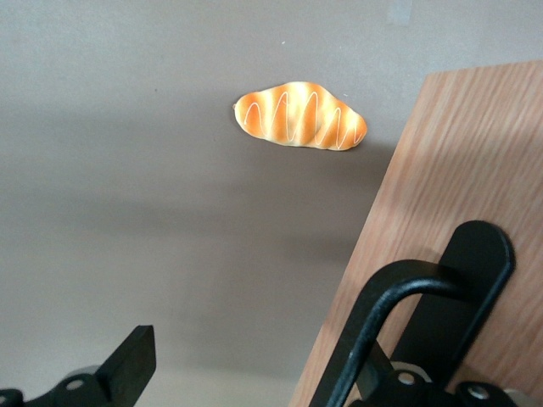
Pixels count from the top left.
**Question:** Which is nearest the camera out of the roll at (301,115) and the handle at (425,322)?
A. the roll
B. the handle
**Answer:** B. the handle

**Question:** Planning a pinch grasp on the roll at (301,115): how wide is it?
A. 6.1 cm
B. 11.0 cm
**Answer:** A. 6.1 cm

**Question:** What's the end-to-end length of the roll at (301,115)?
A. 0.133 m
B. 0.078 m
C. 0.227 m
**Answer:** A. 0.133 m

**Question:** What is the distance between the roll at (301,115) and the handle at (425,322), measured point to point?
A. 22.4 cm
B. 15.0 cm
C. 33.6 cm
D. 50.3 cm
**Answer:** A. 22.4 cm

